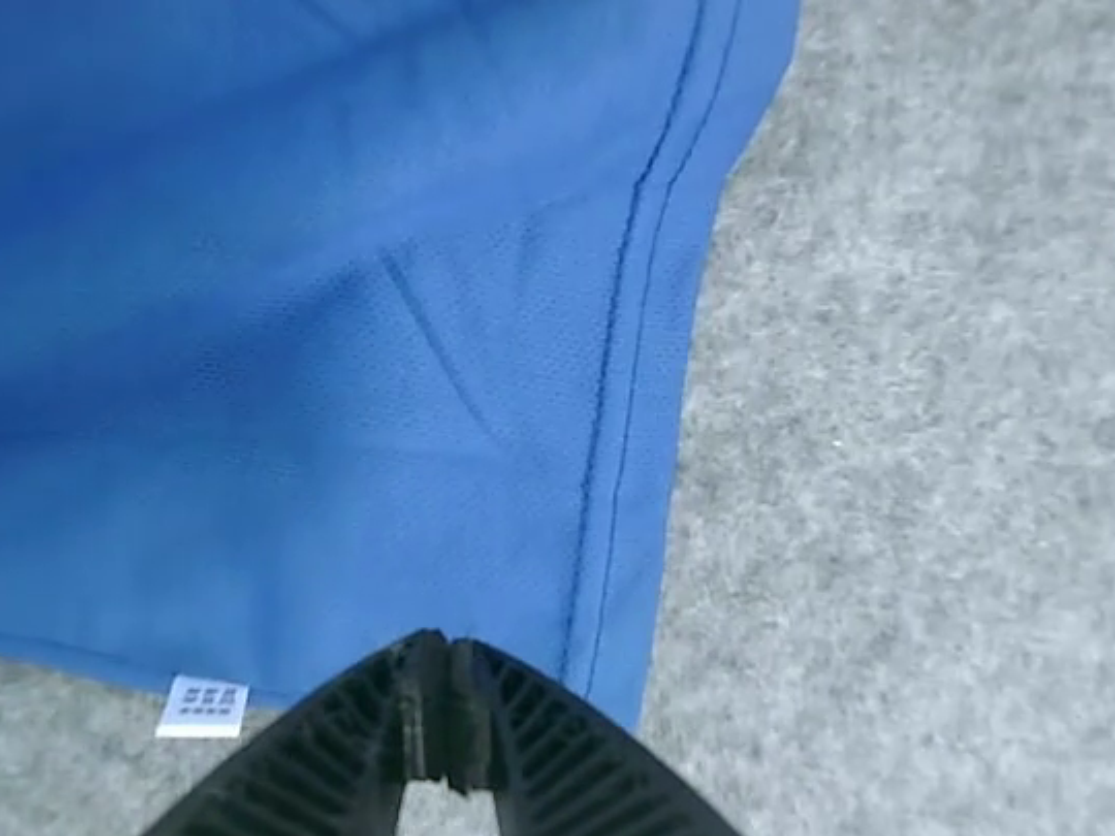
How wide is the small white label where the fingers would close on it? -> 0.6 inches
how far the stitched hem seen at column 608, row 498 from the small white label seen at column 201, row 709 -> 3.6 inches
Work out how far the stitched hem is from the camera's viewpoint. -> 7.2 inches
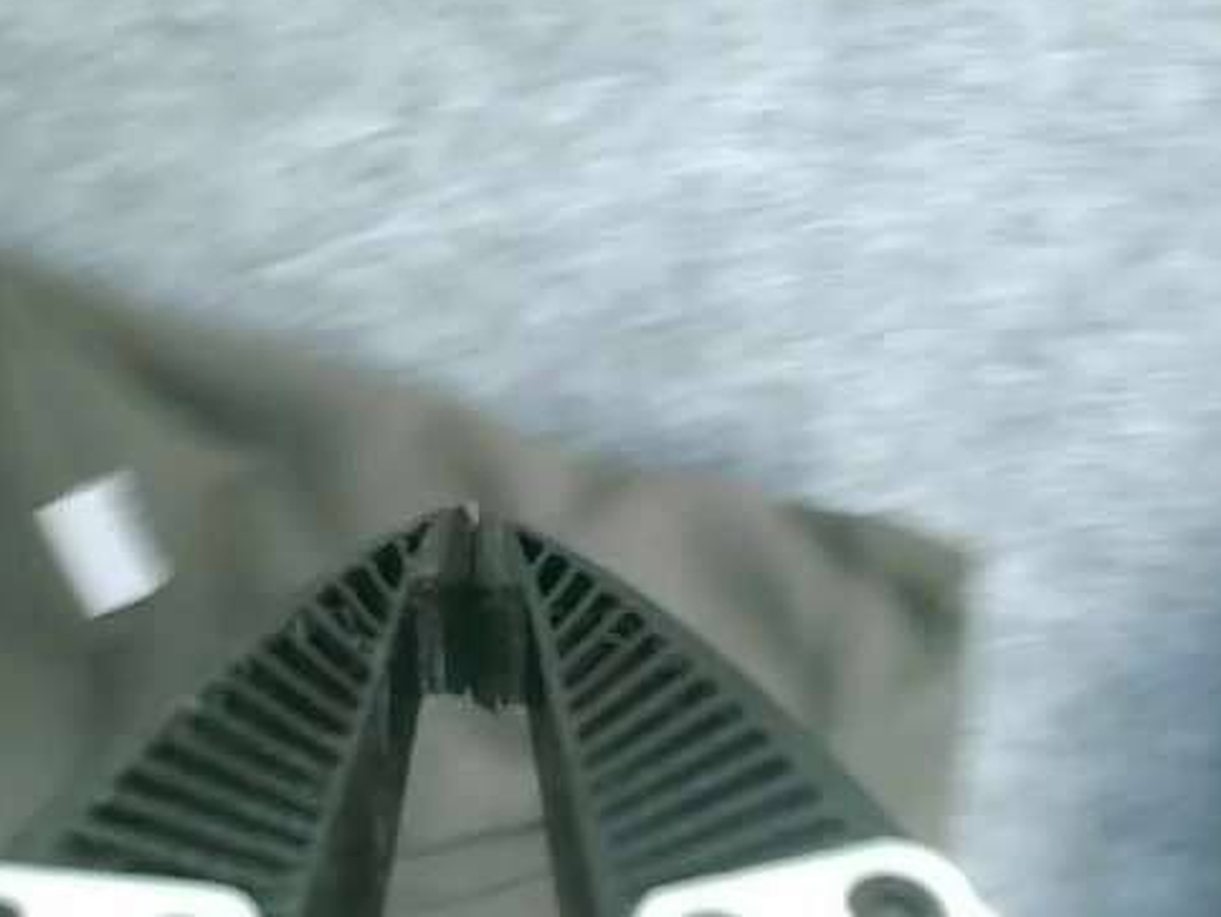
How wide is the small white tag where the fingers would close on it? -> 0.6 inches
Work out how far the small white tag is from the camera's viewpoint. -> 6.9 inches
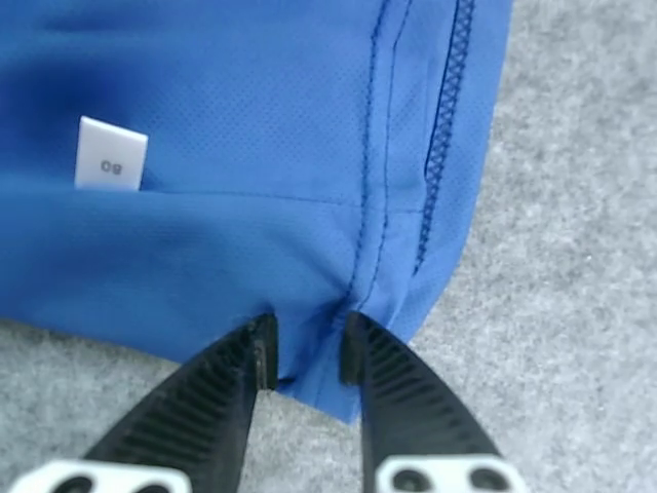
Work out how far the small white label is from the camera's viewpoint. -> 4.5 inches
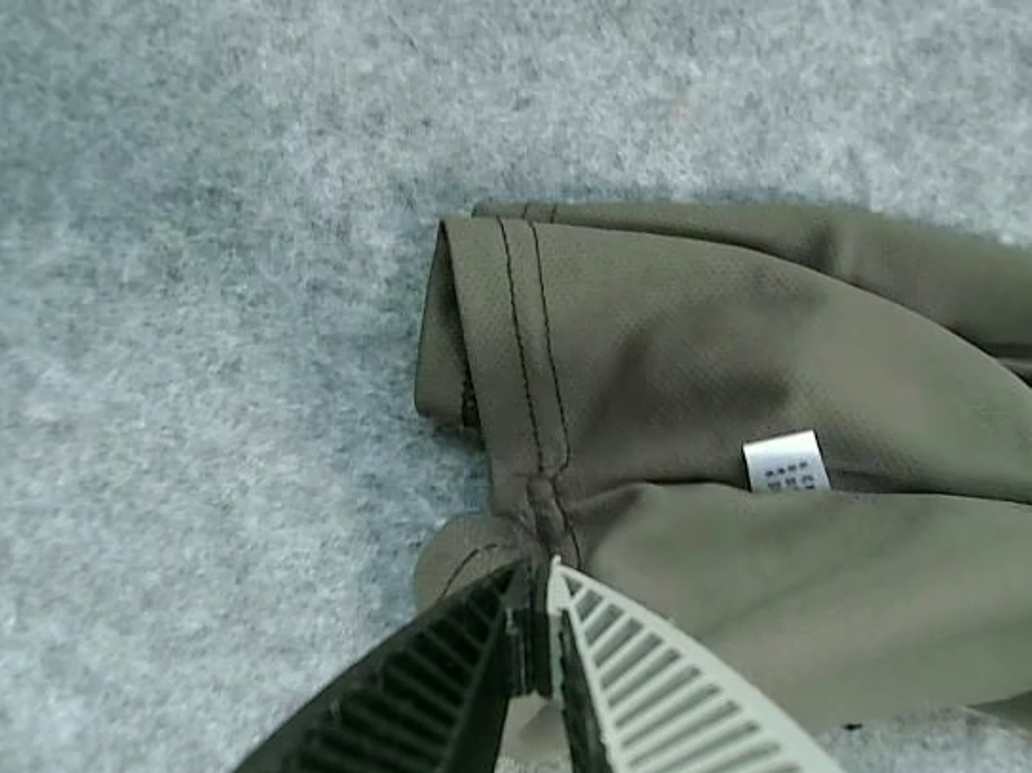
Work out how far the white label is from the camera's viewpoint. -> 8.0 inches
